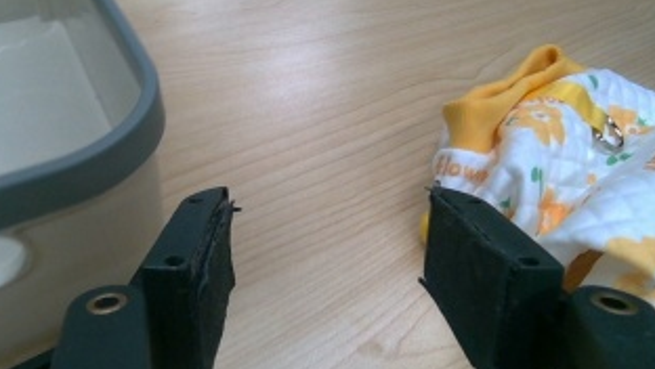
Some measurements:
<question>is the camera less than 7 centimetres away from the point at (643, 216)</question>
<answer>no</answer>
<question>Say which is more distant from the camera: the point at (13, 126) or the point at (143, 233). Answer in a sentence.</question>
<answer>I think the point at (13, 126).</answer>
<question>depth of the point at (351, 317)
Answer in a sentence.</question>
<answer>It's 19.4 centimetres away.</answer>
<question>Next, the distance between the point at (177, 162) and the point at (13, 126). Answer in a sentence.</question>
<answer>It's about 10.0 centimetres.</answer>
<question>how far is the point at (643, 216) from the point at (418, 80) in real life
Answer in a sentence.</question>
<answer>They're about 17.6 centimetres apart.</answer>
